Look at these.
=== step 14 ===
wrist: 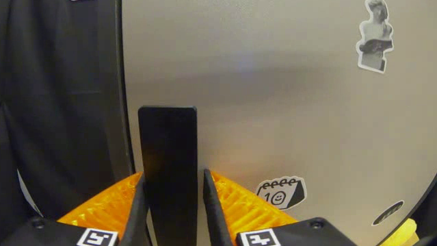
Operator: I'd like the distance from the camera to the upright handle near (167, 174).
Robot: ~5 in.
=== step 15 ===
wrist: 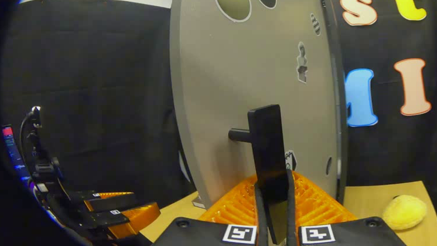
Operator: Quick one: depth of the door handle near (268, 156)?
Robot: ~4 in.
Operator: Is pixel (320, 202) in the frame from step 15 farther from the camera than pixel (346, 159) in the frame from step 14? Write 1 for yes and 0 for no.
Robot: 0
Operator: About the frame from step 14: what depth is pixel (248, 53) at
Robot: ~5 in.
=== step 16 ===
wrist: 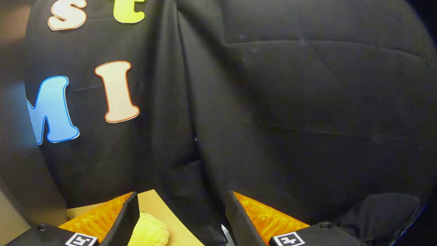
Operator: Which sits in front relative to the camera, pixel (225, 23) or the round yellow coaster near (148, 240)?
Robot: The round yellow coaster near (148, 240).
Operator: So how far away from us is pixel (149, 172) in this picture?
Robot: ~35 in.
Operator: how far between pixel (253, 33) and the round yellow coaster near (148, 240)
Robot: ~35 in.
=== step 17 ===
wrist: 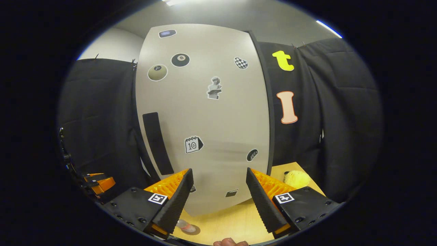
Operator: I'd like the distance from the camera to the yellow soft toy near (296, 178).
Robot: ~18 in.
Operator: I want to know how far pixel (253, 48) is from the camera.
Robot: ~11 in.
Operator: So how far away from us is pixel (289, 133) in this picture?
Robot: ~33 in.
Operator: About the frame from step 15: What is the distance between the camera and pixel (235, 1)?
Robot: ~5 in.
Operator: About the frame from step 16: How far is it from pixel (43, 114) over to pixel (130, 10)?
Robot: ~28 in.
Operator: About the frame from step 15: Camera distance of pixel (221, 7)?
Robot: ~5 in.
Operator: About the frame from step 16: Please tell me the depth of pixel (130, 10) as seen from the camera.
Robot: ~26 in.
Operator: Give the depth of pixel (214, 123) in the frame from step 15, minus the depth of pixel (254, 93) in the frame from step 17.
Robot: -7 in.
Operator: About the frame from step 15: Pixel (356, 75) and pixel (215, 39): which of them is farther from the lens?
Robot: Pixel (356, 75).
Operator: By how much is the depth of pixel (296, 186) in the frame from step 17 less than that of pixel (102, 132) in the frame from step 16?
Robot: 10 in.
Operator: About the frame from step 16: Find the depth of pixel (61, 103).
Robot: ~20 in.
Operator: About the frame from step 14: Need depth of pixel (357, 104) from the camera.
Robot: ~5 in.
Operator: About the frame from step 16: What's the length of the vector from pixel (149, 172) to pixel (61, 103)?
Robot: ~24 in.
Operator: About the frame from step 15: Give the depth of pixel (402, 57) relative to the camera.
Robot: ~20 in.
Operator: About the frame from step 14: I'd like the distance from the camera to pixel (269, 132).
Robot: ~6 in.
